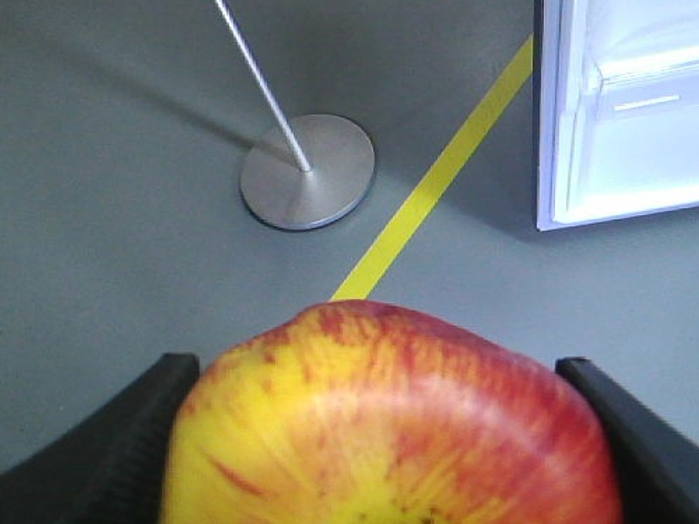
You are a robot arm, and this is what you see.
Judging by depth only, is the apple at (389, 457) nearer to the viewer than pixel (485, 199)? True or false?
true
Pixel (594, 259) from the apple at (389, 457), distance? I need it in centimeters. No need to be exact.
116
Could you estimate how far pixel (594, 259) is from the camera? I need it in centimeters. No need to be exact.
117
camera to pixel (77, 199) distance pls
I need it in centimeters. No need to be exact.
151
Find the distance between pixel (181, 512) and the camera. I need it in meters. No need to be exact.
0.07
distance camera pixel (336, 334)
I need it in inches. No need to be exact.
4
